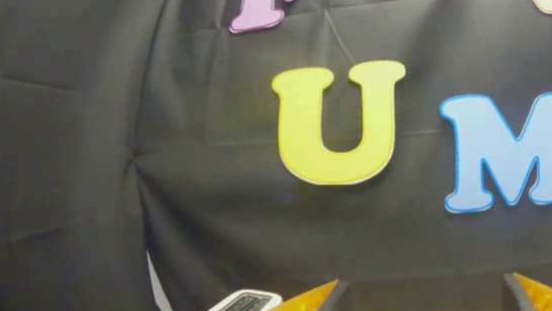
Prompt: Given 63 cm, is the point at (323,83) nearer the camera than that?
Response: No

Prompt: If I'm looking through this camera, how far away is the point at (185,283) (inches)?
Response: It's about 40.3 in away.

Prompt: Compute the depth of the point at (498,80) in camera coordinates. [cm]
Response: Close to 65.8 cm.

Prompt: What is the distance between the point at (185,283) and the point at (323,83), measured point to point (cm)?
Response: It comes to 87.1 cm.

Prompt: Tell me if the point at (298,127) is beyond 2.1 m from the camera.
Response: No

